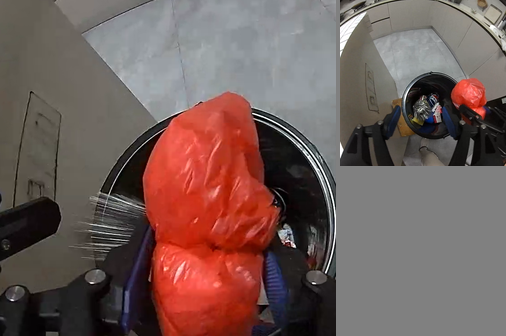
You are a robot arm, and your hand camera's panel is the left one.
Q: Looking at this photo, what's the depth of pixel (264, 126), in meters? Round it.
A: 0.25 m
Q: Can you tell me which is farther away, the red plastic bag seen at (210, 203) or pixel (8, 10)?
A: pixel (8, 10)
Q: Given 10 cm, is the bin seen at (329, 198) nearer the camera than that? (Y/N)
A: N
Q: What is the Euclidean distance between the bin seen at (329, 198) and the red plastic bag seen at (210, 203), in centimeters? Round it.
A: 17 cm
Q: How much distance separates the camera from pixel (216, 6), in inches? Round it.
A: 50 in
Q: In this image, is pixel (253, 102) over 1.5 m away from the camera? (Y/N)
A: N
